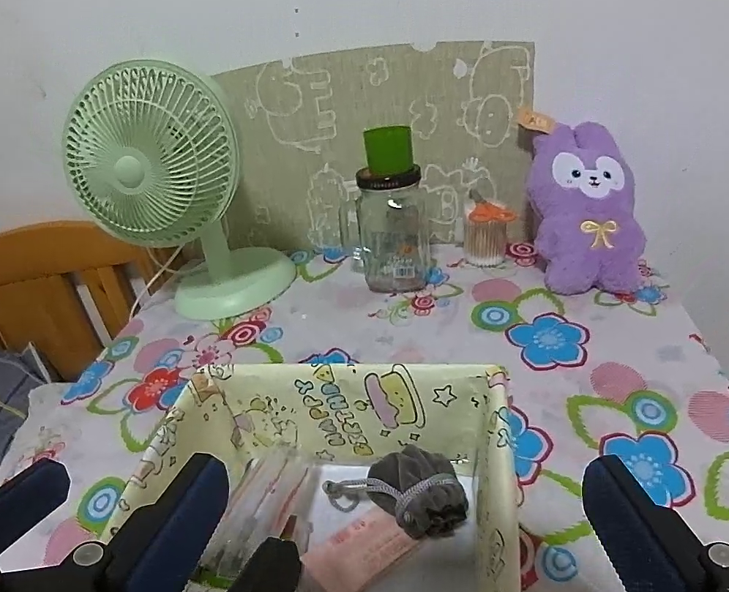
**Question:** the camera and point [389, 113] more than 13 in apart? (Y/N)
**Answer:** Y

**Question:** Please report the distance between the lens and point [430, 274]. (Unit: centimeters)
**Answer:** 55.6 cm

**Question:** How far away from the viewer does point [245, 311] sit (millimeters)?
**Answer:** 546 mm

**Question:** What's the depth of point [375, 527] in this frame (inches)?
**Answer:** 9.8 in

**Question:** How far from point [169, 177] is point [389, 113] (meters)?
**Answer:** 0.301 m

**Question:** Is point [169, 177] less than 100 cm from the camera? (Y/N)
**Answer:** Y

